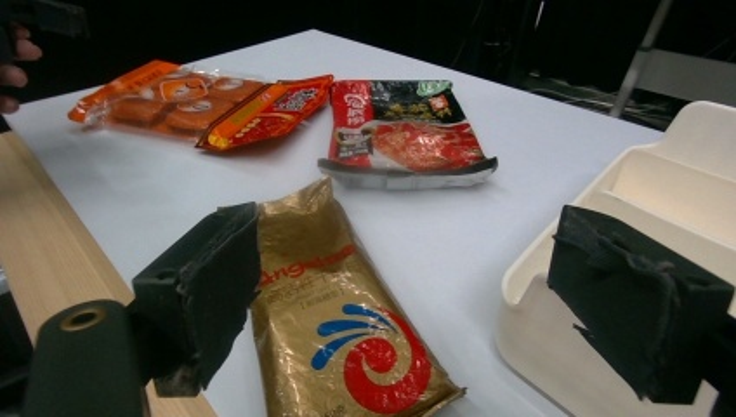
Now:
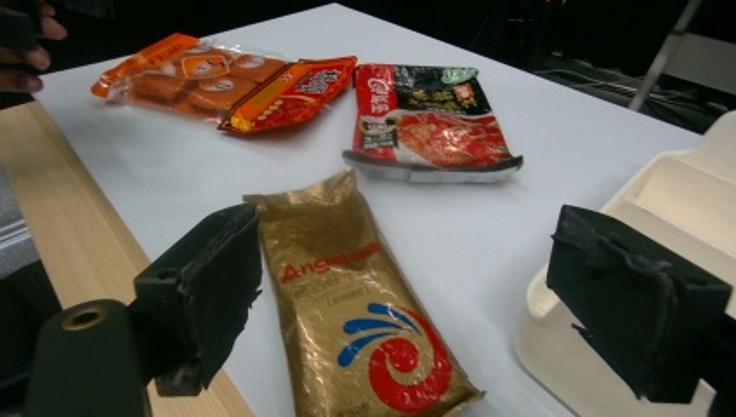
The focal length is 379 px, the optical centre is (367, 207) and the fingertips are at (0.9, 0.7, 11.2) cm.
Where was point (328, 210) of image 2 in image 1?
[305, 218]
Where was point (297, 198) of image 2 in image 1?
[273, 209]
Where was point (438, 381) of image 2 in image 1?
[417, 380]
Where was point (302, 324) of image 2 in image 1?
[275, 328]
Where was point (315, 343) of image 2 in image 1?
[287, 347]
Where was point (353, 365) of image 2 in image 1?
[328, 368]
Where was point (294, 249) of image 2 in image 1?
[267, 255]
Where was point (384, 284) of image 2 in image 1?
[359, 285]
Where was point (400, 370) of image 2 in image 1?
[376, 371]
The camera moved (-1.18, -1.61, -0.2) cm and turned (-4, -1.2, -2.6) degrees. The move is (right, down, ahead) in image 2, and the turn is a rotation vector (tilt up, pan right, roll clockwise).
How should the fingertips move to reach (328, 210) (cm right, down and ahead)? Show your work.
Same point in image 1: (305, 218)
Lens distortion: small
Corrected for the turn = (305, 218) rotated by (4, 1.2, 2.6) degrees = (313, 189)
Disparity in y = 189 - 210 = -21 px
Pixels from centre = 189 - 207 = -18 px
Depth = (focal length * move down - pixels from centre * move ahead) / disparity = (379 * (-1.61) - (-18) * (-0.2)) / (-21) = (-610.19 - 3.6) / (-21) = -613.79 / (-21) = 29.2 cm
Right of the camera = (x - centre x) * depth / focal length = (328 - 367) * 29.2 / 379 = -3.0 cm
Down from the camera = (y - centre y) * depth / focal length = (210 - 207) * 29.2 / 379 = 0.2 cm
Offset = (right, down, depth) - fingertips = (-3.0, 0.2, 29.2) - (0.9, 0.7, 11.2) = (-3.9, -0.5, 18.0) cm
Between the fingers? no
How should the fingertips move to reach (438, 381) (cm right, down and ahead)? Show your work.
Same point in image 1: (417, 380)
Lens distortion: small
Corrected for the turn = (417, 380) rotated by (4, 1.2, 2.6) degrees = (416, 352)
Disparity in y = 352 - 381 = -29 px
Pixels from centre = 352 - 207 = 145 px
Depth = (focal length * move down - pixels from centre * move ahead) / disparity = (379 * (-1.61) - 145 * (-0.2)) / (-29) = (-610.19 - (-29)) / (-29) = -581.19 / (-29) = 20.0 cm
Right of the camera = (x - centre x) * depth / focal length = (438 - 367) * 20.0 / 379 = 3.7 cm
Down from the camera = (y - centre y) * depth / focal length = (381 - 207) * 20.0 / 379 = 9.2 cm
Offset = (right, down, depth) - fingertips = (3.7, 9.2, 20.0) - (0.9, 0.7, 11.2) = (2.8, 8.5, 8.8) cm
Between the fingers? no
